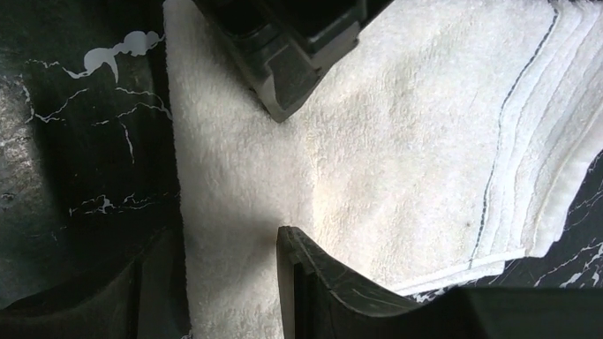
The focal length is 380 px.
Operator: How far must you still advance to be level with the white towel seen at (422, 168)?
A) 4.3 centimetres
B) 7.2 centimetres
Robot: A) 4.3 centimetres
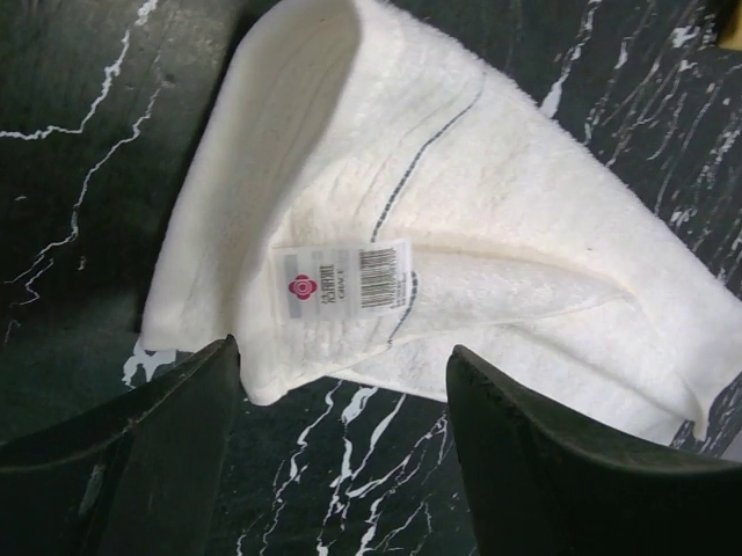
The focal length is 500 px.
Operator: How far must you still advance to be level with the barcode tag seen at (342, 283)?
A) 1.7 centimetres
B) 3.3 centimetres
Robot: B) 3.3 centimetres
